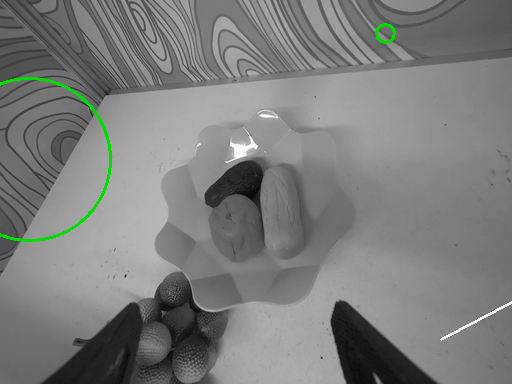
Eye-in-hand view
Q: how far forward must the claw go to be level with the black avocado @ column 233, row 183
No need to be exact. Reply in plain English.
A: About 21 centimeters along the axis.
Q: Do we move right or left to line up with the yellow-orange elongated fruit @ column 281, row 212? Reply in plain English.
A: Right for the yellow-orange elongated fruit @ column 281, row 212.
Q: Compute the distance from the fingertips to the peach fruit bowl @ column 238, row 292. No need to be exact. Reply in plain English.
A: Close to 16 centimeters.
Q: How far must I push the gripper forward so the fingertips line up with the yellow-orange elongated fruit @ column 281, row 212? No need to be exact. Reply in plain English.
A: Still 16 centimeters.
